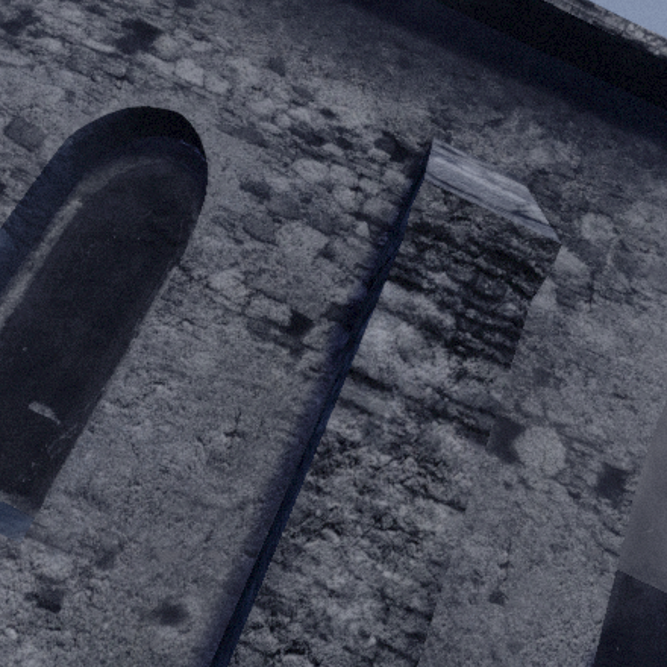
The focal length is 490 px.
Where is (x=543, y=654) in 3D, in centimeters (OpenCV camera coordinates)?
(120, 181, 290)

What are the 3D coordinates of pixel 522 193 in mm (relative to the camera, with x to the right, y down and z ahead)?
(1133, -845, 2814)

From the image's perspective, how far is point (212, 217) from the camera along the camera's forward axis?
124 inches

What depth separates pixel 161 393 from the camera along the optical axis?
294 centimetres

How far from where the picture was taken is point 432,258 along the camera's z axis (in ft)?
6.98

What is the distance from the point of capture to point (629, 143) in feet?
11.7

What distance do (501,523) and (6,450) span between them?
309 cm

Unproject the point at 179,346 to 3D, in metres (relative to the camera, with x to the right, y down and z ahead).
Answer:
(-0.93, 0.07, 2.99)

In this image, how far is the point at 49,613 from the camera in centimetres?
270

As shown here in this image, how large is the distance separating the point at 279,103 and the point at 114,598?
3.19 metres

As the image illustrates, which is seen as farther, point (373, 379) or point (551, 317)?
point (551, 317)

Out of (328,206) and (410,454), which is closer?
(410,454)

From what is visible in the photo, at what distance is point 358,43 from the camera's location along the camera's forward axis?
11.4 ft

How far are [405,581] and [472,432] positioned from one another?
60cm

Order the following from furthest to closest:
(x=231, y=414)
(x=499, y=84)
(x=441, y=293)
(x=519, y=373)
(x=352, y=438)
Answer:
1. (x=499, y=84)
2. (x=519, y=373)
3. (x=231, y=414)
4. (x=441, y=293)
5. (x=352, y=438)

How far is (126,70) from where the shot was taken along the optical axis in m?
3.27

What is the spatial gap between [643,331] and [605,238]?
0.70 m

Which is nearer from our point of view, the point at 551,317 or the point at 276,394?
the point at 276,394

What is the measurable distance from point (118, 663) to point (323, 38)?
4.11m

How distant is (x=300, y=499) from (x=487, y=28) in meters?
3.75

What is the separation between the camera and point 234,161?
3.23 m

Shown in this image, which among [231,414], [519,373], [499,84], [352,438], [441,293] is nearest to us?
[352,438]

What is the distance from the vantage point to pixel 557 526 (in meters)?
3.02
